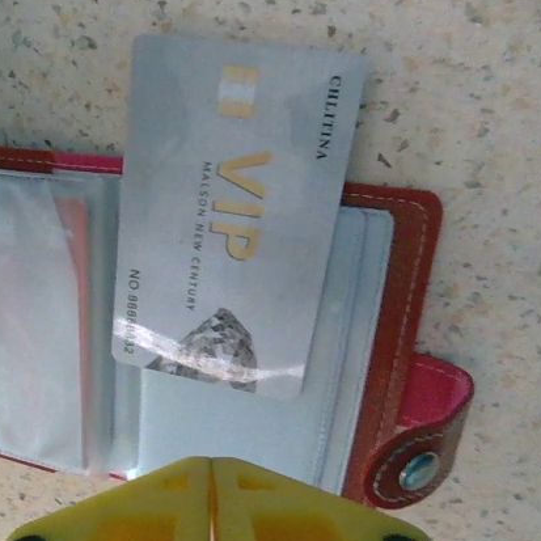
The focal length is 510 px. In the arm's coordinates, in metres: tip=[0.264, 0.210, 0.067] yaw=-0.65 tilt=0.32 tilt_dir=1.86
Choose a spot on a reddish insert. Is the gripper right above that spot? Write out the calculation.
Reddish insert: at (79, 237)
Where the gripper would land: (256, 374)
Gap right in the picture ~ -0.049 m
Gap up in the picture ~ 0.036 m
Picture right, in the arm's axes = (cos(yaw), sin(yaw)) = (cos(-0.65), sin(-0.65)) = (0.796, -0.605)
Picture up, in the arm's axes = (-sin(yaw), cos(yaw)) = (0.605, 0.796)
Move = gap right * picture right + gap up * picture up = -0.049 * (0.796, -0.605) + 0.036 * (0.605, 0.796) = (-0.017, 0.058) m
New position = tip + move = (0.264, 0.210) + (-0.017, 0.058) = (0.247, 0.268) m
Distance to move = sqrt((-0.017)**2 + 0.058**2) = 0.060 m
Lined up (within 0.02 m)? 0.060 >= 0.02, so no
